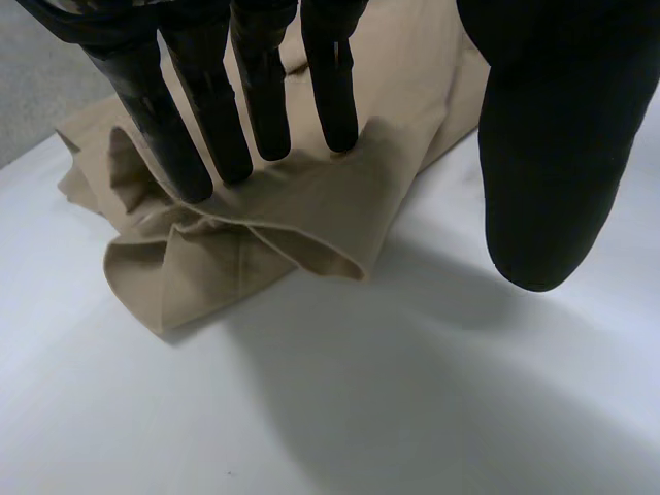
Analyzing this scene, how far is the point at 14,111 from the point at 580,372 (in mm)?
744

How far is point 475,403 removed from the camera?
126 mm

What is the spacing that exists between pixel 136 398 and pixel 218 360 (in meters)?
0.04

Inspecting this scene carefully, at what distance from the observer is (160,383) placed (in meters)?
0.17

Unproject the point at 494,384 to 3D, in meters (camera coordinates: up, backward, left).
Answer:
(-0.043, -0.129, -0.052)

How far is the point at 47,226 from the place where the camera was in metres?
0.32

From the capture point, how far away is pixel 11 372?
20.2 centimetres

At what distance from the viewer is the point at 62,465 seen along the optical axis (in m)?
0.15

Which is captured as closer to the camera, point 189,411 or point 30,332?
point 189,411

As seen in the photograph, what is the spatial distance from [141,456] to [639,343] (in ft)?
0.57

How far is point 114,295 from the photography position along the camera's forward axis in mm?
218

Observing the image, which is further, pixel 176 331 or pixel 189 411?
pixel 176 331

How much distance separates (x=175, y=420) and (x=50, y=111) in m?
0.64

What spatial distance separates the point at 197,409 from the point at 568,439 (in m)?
0.12

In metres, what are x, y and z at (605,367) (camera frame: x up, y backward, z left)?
(-0.037, -0.126, -0.086)

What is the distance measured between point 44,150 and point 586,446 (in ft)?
2.21

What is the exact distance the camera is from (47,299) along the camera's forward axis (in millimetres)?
240

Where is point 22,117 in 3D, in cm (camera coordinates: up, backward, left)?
(19.7, -58.8, 45.3)

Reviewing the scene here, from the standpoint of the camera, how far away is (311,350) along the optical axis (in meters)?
0.15

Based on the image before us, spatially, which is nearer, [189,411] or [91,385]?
[189,411]

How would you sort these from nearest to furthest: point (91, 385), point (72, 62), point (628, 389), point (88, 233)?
point (628, 389)
point (91, 385)
point (88, 233)
point (72, 62)

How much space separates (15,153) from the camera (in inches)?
23.56

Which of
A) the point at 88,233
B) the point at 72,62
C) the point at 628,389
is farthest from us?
the point at 72,62
